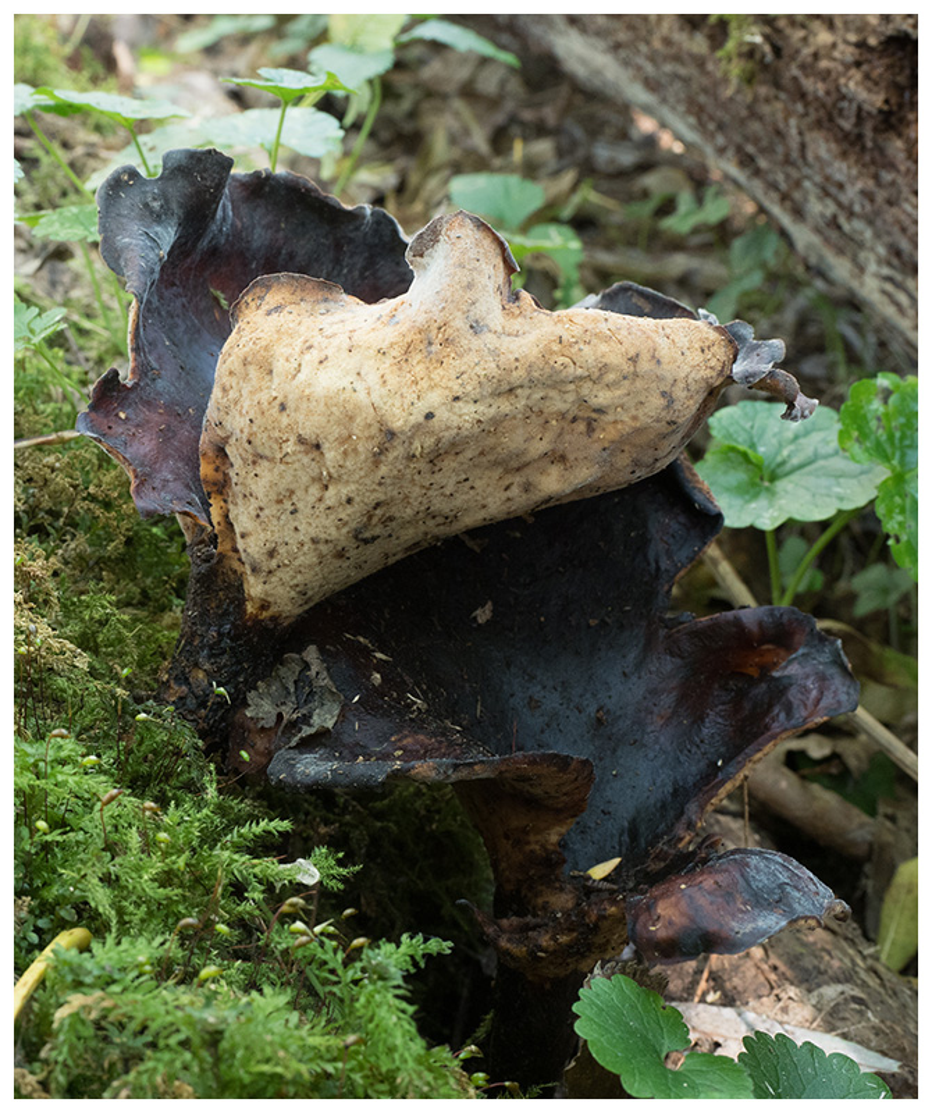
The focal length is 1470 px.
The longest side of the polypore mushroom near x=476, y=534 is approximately 17cm.
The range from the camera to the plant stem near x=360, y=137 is 43cm.
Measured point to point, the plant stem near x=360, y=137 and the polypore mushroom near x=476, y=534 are 19cm apart.
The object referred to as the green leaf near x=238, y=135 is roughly 6cm long.
